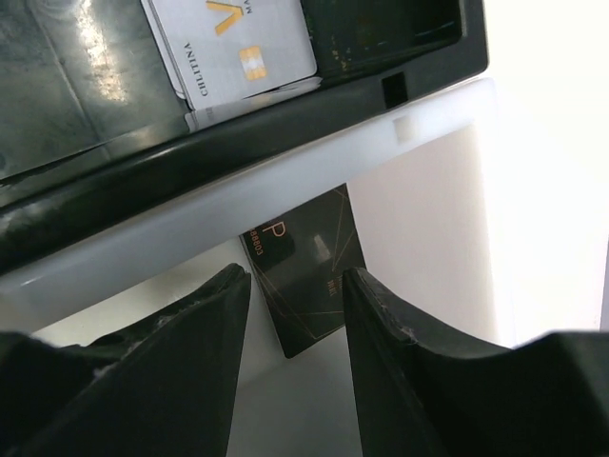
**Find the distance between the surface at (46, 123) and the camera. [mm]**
117 millimetres

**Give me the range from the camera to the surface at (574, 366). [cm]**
3.1 centimetres

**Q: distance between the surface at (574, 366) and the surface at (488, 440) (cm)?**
1.8 centimetres

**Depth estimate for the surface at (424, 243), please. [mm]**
139 millimetres

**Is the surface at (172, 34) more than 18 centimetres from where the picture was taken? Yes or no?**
no

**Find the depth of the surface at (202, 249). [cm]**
7.4 centimetres

